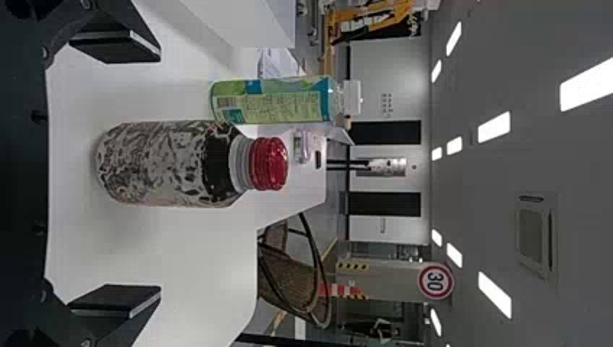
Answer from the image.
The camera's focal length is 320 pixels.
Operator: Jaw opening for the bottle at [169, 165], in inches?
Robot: 2.3 inches
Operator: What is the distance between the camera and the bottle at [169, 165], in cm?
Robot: 20.6 centimeters
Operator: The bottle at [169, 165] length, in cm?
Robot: 13.5 centimeters
